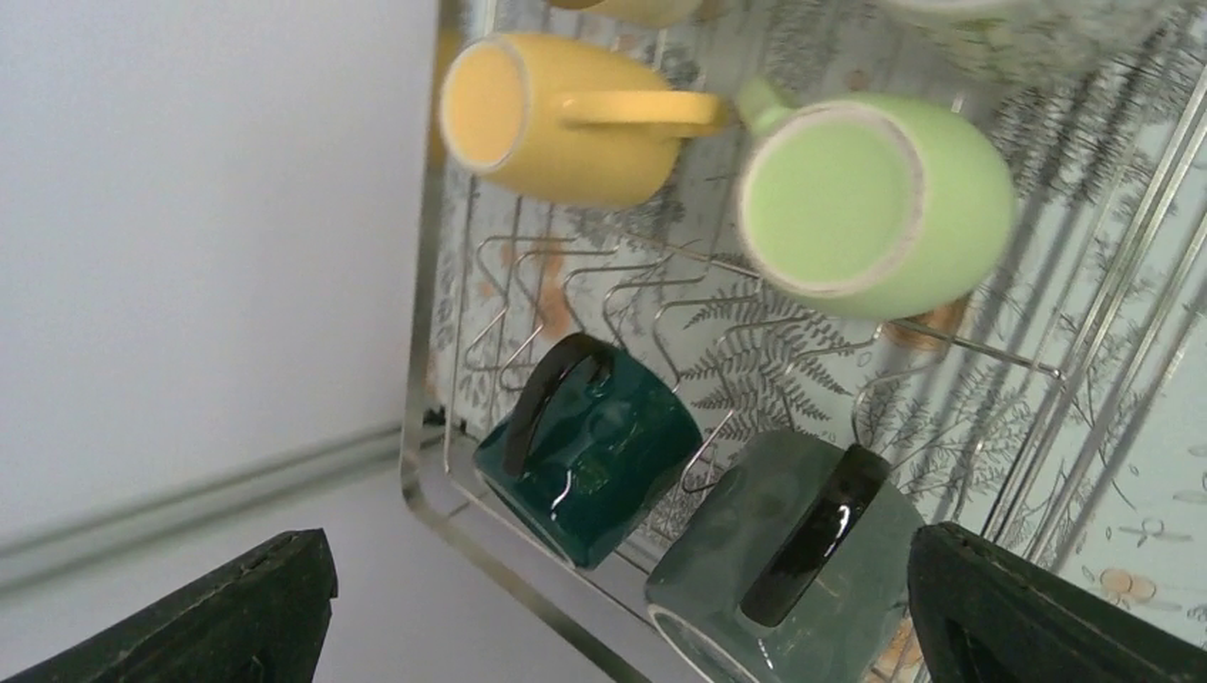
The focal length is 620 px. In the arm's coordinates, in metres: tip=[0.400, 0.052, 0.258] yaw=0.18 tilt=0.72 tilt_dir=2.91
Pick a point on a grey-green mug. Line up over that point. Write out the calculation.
Grey-green mug: pixel (777, 579)
Where the gripper would land: (944, 345)
Gap right in the image ≈ -0.024 m
Gap up in the image ≈ -0.067 m
Image right, in the arm's axes = (cos(yaw), sin(yaw)) = (cos(0.18), sin(0.18)) = (0.984, 0.179)
Image up, in the arm's axes = (-sin(yaw), cos(yaw)) = (-0.179, 0.984)
Move = gap right * image right + gap up * image up = -0.024 * (0.984, 0.179) + (-0.067) * (-0.179, 0.984) = (-0.012, -0.070) m
Target = tip + move = (0.400, 0.052) + (-0.012, -0.070) = (0.388, -0.018) m
Length of the move = sqrt((-0.012)^2 + (-0.070)^2) = 0.071 m
Lined up already (within 0.02 m)? 0.071 >= 0.02, so no
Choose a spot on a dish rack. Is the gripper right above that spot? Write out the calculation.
Dish rack: pixel (1028, 411)
Where the gripper would land: (944, 345)
Gap right in the image ≈ 0.031 m
Gap up in the image ≈ -0.030 m
Image right, in the arm's axes = (cos(yaw), sin(yaw)) = (cos(0.18), sin(0.18)) = (0.984, 0.179)
Image up, in the arm's axes = (-sin(yaw), cos(yaw)) = (-0.179, 0.984)
Move = gap right * image right + gap up * image up = 0.031 * (0.984, 0.179) + (-0.030) * (-0.179, 0.984) = (0.036, -0.024) m
Target = tip + move = (0.400, 0.052) + (0.036, -0.024) = (0.436, 0.028) m
Length of the move = sqrt(0.036^2 + (-0.024)^2) = 0.043 m
Lined up (within 0.02 m)? 0.043 >= 0.02, so no
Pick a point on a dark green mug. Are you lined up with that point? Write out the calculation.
Dark green mug: pixel (580, 458)
Where the gripper would land: (944, 345)
Gap right in the image ≈ -0.124 m
Gap up in the image ≈ -0.048 m
Image right, in the arm's axes = (cos(yaw), sin(yaw)) = (cos(0.18), sin(0.18)) = (0.984, 0.179)
Image up, in the arm's axes = (-sin(yaw), cos(yaw)) = (-0.179, 0.984)
Move = gap right * image right + gap up * image up = -0.124 * (0.984, 0.179) + (-0.048) * (-0.179, 0.984) = (-0.113, -0.069) m
Target = tip + move = (0.400, 0.052) + (-0.113, -0.069) = (0.287, -0.017) m
Length of the move = sqrt((-0.113)^2 + (-0.069)^2) = 0.132 m
Lined up (within 0.02 m)? 0.132 >= 0.02, so no
